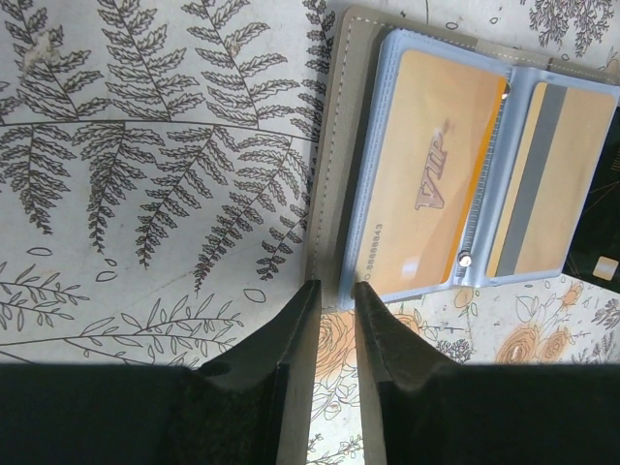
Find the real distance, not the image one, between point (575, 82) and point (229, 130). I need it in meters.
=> 0.142m.
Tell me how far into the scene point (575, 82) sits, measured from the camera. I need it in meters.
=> 0.163m.
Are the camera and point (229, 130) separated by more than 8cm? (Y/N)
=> Y.
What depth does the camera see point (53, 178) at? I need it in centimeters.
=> 10.8cm.
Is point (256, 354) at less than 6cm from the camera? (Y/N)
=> N.
